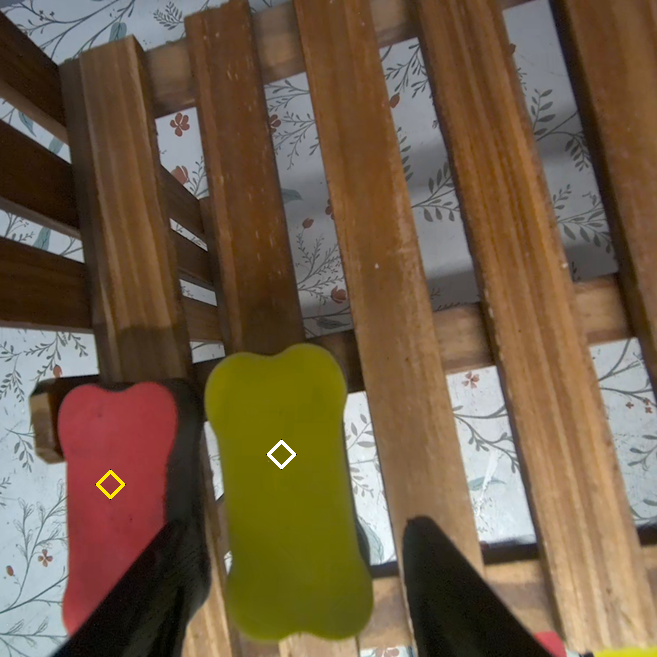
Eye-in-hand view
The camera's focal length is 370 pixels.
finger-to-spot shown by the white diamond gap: 2.0 cm.
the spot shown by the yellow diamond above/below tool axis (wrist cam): Up by 0.4 cm.
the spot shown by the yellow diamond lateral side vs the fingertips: Left.
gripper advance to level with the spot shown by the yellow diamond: 1.2 cm.
